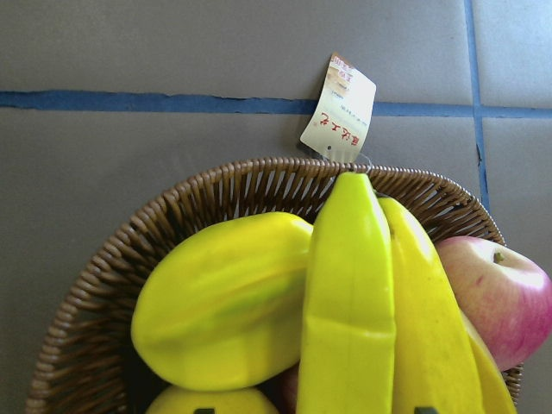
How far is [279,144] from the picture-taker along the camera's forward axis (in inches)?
9.81

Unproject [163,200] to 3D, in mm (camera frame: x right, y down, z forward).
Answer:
(-48, -2, 169)

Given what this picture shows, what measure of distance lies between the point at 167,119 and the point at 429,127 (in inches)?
8.12

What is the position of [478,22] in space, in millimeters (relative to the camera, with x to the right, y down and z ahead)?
(177, -161, 350)

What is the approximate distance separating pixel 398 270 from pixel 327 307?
0.041 metres

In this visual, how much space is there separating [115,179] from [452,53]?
0.286m

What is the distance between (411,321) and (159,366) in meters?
0.102

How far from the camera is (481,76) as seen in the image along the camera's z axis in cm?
35.0

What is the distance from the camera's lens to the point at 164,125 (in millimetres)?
215

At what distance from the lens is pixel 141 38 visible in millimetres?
211

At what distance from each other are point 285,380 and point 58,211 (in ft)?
0.437

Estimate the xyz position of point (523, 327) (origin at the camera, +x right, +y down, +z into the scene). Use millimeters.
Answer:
(136, 67, 219)

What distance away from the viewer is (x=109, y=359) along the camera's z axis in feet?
0.592

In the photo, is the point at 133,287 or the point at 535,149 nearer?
the point at 133,287

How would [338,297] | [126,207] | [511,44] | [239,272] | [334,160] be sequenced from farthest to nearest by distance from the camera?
[511,44], [334,160], [126,207], [239,272], [338,297]

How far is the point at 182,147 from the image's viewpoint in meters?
0.219

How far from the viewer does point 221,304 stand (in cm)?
15.4

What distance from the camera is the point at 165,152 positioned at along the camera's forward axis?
215 millimetres

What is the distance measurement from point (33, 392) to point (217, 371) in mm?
68

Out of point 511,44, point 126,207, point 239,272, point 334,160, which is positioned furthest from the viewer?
point 511,44

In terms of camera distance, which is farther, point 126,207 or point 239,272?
point 126,207

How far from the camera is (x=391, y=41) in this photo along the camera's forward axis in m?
0.298

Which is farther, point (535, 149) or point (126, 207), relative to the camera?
point (535, 149)
